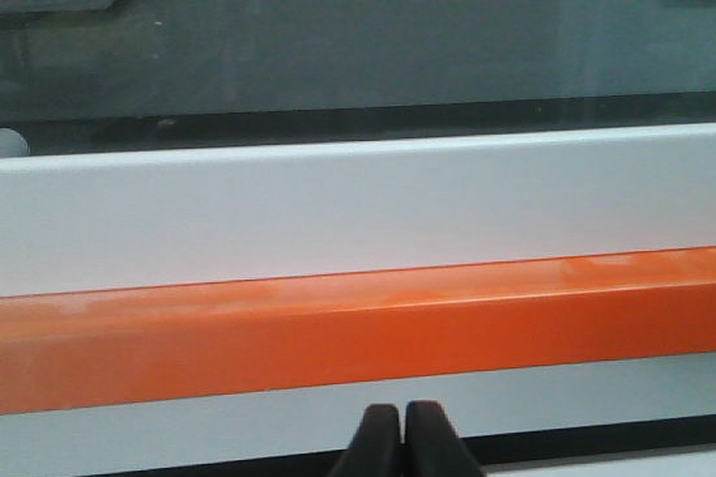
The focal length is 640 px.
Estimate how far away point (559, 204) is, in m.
0.183
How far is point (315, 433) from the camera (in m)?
0.203
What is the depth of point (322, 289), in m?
0.176
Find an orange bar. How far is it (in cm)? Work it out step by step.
Position in the image: (418, 328)
Edge pixels: (412, 270), (420, 375)
Span in the image = √((420 - 412)² + (375 - 270)²) = 105 px
Physical span ≈ 3.0 cm
Distance from the camera = focal length × physical span / span in the image = 640 × 3.0 / 105 = 18.3 cm
